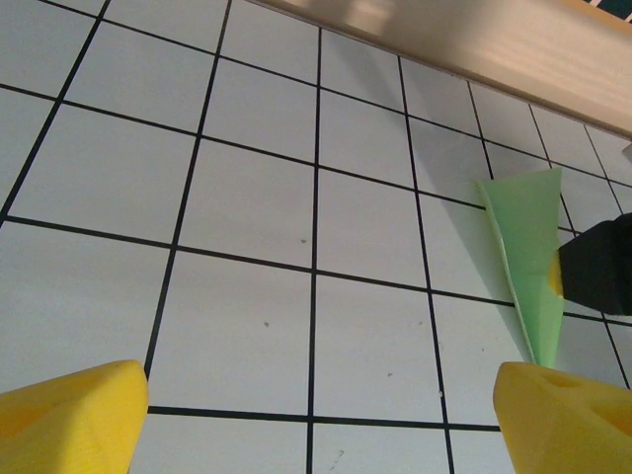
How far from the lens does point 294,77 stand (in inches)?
14.96

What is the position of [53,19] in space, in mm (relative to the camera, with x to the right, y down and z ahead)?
(-211, -178, 313)

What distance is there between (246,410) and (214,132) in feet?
0.690

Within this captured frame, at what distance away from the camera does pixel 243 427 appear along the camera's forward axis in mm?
225

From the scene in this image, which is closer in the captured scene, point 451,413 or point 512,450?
point 512,450

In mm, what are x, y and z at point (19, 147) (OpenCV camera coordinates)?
(-195, -60, 255)

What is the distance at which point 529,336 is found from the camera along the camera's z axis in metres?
0.330

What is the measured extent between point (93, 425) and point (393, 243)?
278mm

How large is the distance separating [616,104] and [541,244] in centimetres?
36.1

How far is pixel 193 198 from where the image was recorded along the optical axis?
0.282 meters

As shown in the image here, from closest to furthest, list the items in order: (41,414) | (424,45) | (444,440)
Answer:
1. (41,414)
2. (444,440)
3. (424,45)

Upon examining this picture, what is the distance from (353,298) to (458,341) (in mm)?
93

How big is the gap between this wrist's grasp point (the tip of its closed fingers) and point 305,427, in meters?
0.164

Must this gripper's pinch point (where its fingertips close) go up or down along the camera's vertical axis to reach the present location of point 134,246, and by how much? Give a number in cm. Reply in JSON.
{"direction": "up", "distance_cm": 3.0}

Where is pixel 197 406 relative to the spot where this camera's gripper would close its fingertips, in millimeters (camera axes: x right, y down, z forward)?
(-68, 61, 128)

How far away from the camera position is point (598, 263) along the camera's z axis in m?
0.249

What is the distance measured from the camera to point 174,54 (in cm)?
34.0

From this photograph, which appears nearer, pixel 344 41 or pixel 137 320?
pixel 137 320

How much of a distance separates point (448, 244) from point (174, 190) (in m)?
0.235

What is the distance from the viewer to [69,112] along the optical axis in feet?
0.919

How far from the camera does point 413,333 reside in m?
0.293

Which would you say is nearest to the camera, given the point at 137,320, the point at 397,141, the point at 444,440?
the point at 137,320

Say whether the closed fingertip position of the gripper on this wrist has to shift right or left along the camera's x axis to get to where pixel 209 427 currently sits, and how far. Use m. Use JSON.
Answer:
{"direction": "left", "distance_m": 0.060}

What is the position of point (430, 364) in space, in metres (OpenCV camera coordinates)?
(0.085, 0.092, 0.286)

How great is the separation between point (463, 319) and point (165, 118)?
11.32 inches

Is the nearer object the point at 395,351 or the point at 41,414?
the point at 41,414

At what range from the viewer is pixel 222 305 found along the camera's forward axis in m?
0.254
